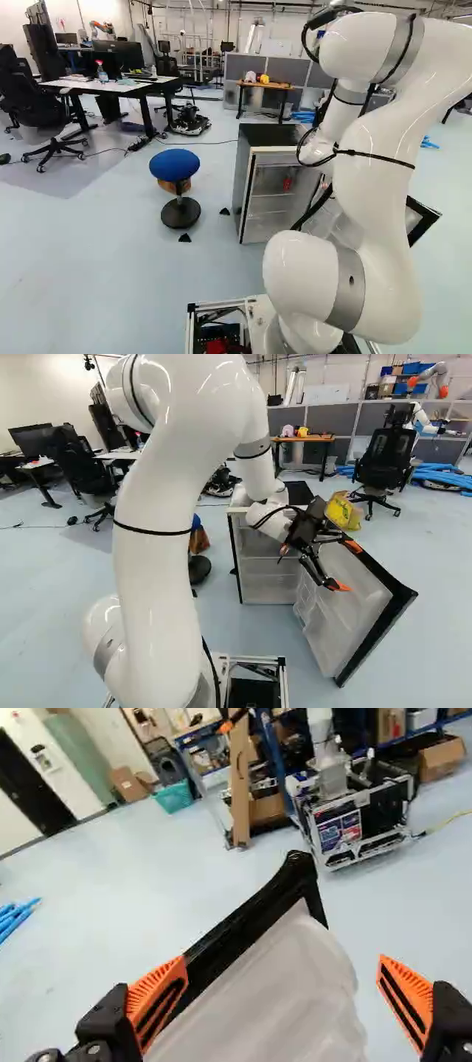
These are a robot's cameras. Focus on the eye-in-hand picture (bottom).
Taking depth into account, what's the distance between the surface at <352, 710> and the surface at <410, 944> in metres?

About 1.82 m apart.

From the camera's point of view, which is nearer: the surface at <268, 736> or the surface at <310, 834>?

Closer: the surface at <310, 834>

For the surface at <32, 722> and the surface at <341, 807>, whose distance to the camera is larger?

The surface at <32, 722> is the more distant one.

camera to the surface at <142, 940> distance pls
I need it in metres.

The depth is 1.73 m.

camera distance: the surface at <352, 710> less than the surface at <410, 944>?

No.

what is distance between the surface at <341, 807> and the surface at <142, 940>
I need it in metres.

Roughly 1.49 m.

